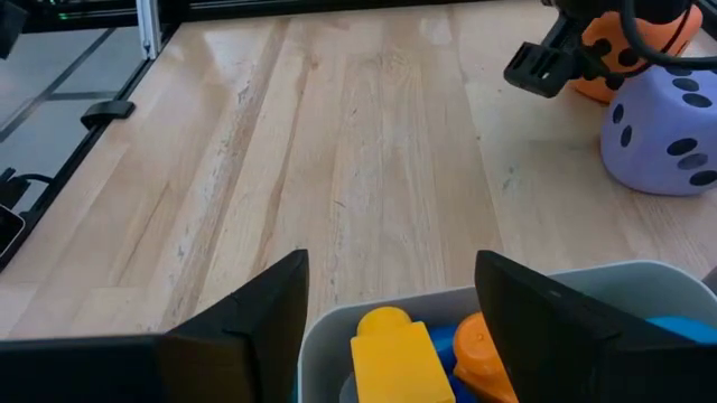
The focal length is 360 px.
### Along the line the hand is pointing, how far ahead of the fingertips does the lavender dotted die seen at (696, 100) lie? Measure in inches. A rough figure will do.
About 6 inches

### closest to fingertips? the yellow block seen at (397, 363) / the white bin seen at (648, 289)
The yellow block

### displacement to the small blue plastic block seen at (690, 325), fingertip origin, gripper axes
Measure in inches. A rough figure will do.
5 inches to the right; 2 inches down; 1 inch forward

### Relative to the gripper's current aim, how far over and up or down is the lavender dotted die seen at (696, 100)? Measure in inches. A rough figure will do.
9 inches to the right; 1 inch up

